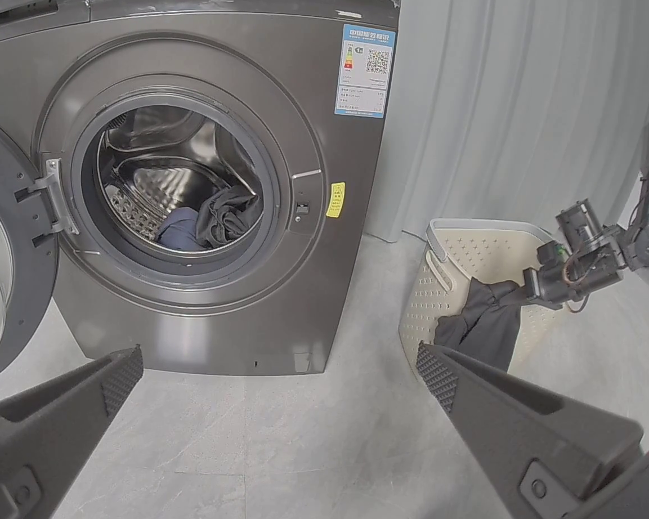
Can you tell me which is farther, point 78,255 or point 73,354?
point 73,354

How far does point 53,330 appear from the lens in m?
0.617

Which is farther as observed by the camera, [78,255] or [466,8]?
[466,8]

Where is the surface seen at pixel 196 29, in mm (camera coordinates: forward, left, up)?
(246, 140, 259)

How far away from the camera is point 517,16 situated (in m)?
0.756

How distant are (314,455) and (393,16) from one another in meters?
0.770

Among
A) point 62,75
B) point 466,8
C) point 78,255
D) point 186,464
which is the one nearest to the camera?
point 62,75

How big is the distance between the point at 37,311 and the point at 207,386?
0.415 meters

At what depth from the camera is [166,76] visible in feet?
0.912

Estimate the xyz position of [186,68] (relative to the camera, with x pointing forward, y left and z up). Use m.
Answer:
(0.278, 0.162, 0.227)

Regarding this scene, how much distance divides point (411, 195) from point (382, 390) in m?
0.757

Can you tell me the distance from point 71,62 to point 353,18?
14.34 inches

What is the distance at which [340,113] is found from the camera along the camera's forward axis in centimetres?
34.4

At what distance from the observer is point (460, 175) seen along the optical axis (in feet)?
3.863

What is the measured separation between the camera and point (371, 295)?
0.998m

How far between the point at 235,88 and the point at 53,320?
851 millimetres

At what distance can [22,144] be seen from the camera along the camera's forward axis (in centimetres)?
27.0

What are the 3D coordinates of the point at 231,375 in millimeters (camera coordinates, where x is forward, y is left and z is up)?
(673, 214, -285)

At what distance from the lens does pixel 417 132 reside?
96.9 centimetres

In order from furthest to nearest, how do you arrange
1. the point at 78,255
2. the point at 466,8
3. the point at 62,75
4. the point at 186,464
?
the point at 466,8 → the point at 186,464 → the point at 78,255 → the point at 62,75

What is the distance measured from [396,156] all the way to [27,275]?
1.108 meters

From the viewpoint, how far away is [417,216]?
1240 millimetres

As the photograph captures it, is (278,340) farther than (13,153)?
Yes
